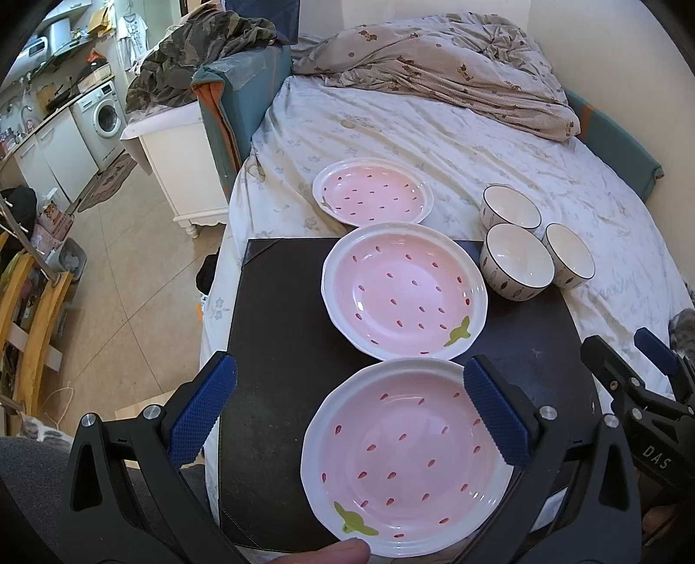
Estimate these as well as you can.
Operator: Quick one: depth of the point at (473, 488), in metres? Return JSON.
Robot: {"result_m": 0.176}
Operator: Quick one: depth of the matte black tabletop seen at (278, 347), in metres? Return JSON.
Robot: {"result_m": 0.278}
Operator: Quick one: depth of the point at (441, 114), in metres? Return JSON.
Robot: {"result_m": 0.703}
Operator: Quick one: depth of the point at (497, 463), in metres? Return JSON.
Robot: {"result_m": 0.183}
